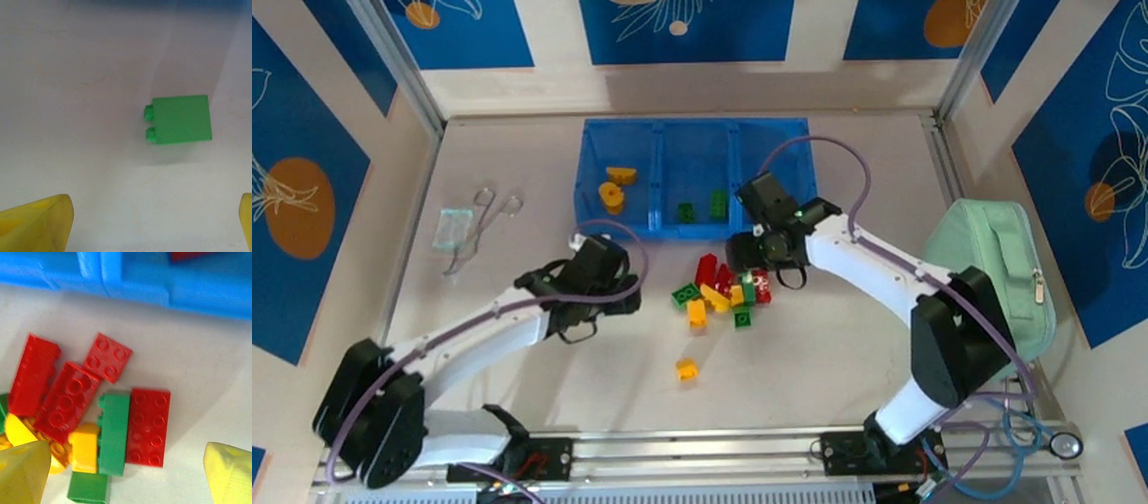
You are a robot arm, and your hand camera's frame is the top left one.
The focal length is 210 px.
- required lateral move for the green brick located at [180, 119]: Right
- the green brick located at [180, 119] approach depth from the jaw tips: 2 in
